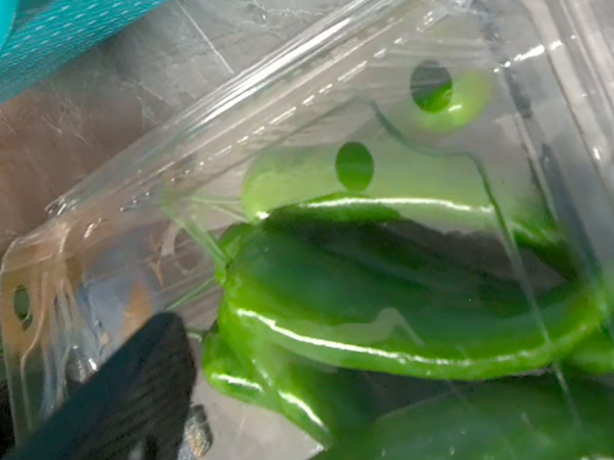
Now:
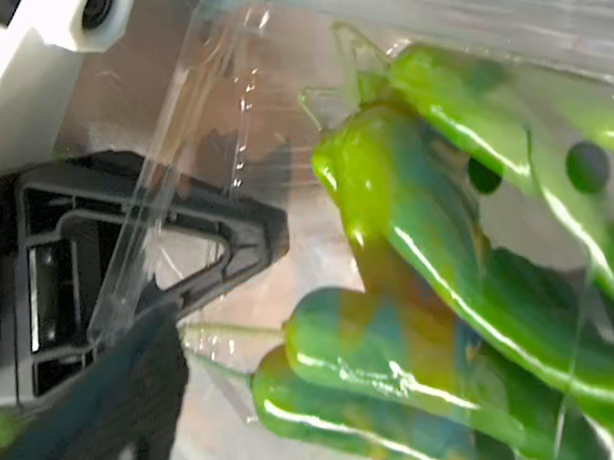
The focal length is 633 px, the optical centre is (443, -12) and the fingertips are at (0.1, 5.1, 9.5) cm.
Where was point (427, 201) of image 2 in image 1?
[337, 310]
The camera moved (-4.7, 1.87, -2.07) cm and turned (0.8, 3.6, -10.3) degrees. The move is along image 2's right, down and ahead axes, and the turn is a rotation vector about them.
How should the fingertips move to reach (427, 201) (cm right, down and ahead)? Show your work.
Match in image 1: (337, 310)
Lens distortion: small
Without the rotation = (337, 310) rotated by (-0.8, -3.6, 10.3) degrees = (237, 298)
Parallax in x = 237 - 427 = -190 px
Pixels from centre = 237 - 443 = -206 px
Depth = (focal length · move right - pixels from centre · move ahead) / parallax = (633 · (-4.7) - (-206) · (-2.07)) / (-190) = (-2975.1 - 426.42) / (-190) = -3401.52 / (-190) = 17.9 cm
Right of the camera ≈ -0.5 cm
Down from the camera ≈ 5.6 cm
Offset = (right, down, depth) - fingertips = (-0.5, 5.6, 17.9) - (0.1, 5.1, 9.5) = (-0.6, 0.5, 8.4) cm
Between the fingers? no
